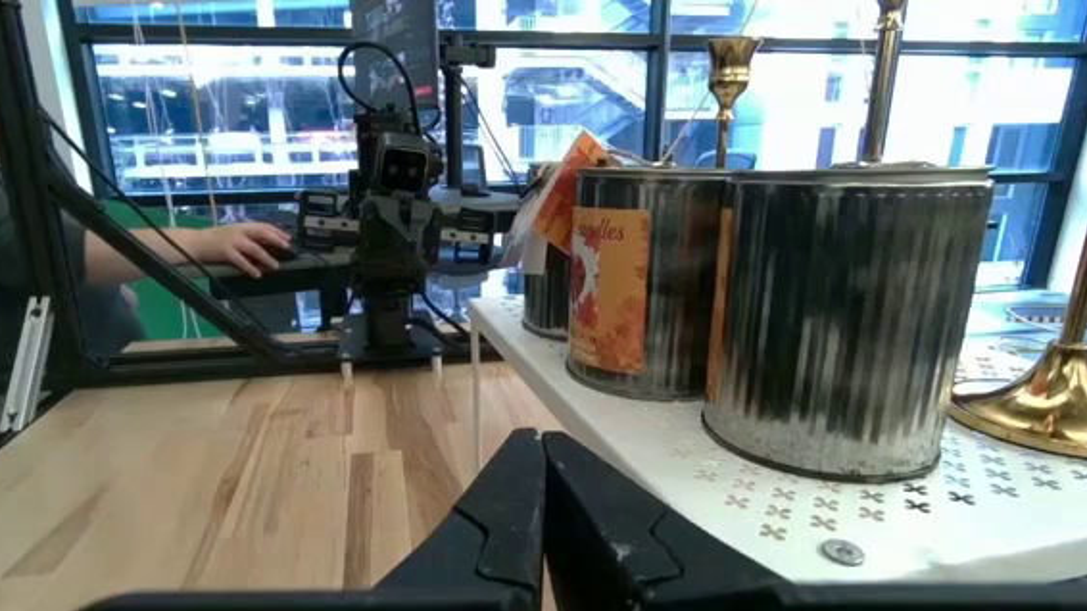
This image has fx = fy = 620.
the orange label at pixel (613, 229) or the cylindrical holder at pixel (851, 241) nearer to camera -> The cylindrical holder.
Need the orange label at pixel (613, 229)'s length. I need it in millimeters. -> 66mm.
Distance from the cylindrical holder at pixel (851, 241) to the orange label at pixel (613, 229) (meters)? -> 0.091m.
